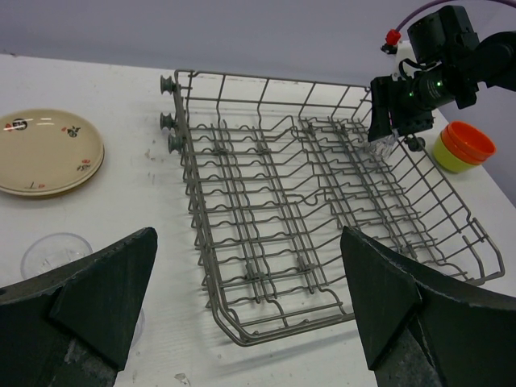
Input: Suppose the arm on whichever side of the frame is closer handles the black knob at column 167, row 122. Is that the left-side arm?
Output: yes
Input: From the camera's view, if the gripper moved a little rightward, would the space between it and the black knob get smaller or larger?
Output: larger
